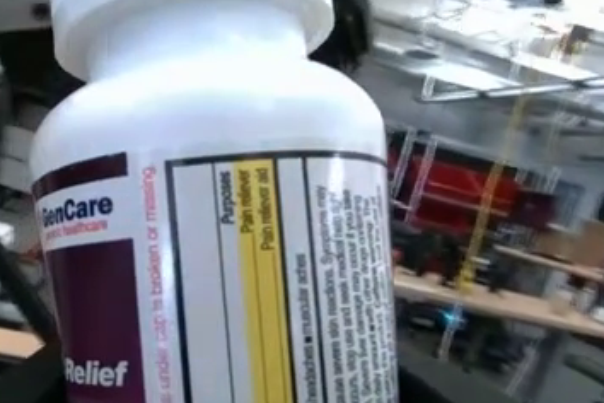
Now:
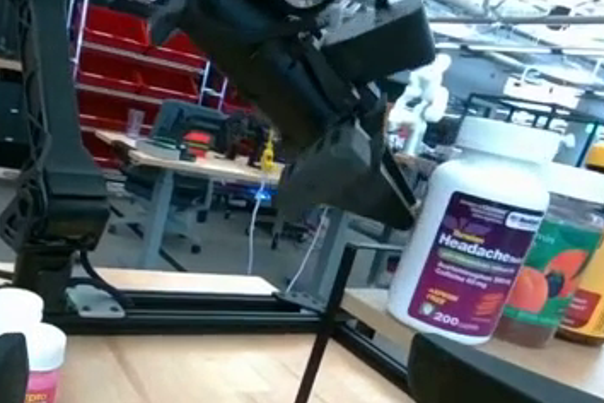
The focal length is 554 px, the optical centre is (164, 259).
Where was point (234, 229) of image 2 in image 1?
[420, 349]
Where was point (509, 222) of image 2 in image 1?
out of view
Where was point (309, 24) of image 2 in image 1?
moved
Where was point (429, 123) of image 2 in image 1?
out of view
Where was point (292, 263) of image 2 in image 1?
hidden
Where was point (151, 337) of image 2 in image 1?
out of view
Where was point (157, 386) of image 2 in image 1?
out of view
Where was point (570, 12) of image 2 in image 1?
out of view
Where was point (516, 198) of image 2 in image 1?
out of view
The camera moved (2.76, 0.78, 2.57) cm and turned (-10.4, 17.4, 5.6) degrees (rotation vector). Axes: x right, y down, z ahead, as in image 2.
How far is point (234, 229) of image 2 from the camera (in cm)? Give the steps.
Match in image 1: (420, 349)
Lens distortion: small
Without the rotation = (420, 349) rotated by (10.4, -17.4, -5.6) degrees = (236, 229)
Parallax in x = 236 - 234 = 2 px, too small to triangulate
Depth ~ 438.5 cm
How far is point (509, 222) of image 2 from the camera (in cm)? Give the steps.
Match in image 1: out of view, so can't triangulate
Depth ~ 30.5 cm
